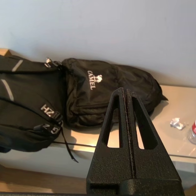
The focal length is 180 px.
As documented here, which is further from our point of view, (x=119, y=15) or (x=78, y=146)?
(x=78, y=146)

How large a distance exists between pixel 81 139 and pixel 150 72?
0.403 m

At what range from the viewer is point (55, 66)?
71.1 cm

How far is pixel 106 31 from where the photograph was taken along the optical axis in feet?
2.119

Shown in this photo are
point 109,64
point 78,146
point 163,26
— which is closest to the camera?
point 163,26

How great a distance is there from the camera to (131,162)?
0.073 metres

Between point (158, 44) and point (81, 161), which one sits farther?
point (81, 161)

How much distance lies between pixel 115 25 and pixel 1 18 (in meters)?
0.428

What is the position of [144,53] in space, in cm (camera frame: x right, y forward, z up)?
(18.3, 68.9, 17.7)

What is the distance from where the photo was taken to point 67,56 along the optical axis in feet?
2.554

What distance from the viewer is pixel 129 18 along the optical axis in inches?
23.32

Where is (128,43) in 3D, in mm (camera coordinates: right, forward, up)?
(118, 666, 208)

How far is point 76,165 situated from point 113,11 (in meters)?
0.677

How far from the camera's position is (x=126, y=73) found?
0.707 meters

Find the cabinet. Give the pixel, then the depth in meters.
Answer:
(189,147), 0.607 meters

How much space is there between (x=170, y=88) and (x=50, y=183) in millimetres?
912

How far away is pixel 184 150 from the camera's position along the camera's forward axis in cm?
60.1

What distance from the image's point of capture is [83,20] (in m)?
0.631
